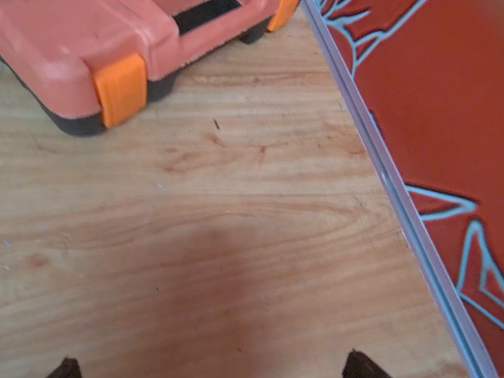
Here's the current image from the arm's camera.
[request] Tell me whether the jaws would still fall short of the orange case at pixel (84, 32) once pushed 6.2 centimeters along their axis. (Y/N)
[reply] Y
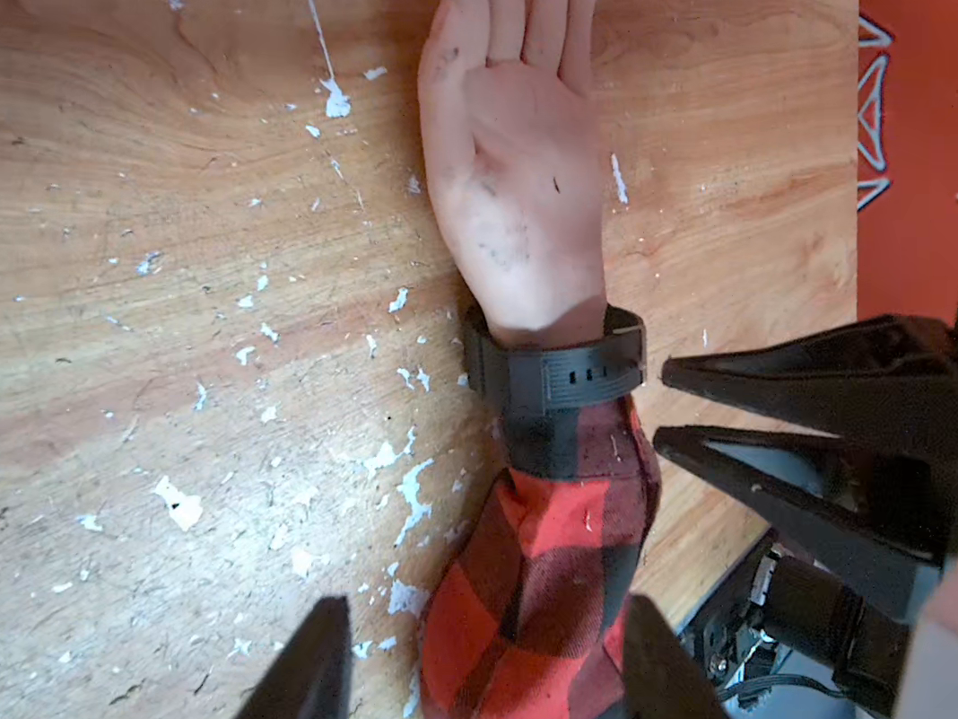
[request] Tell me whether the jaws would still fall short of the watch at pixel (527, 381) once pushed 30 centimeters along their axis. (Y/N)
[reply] N
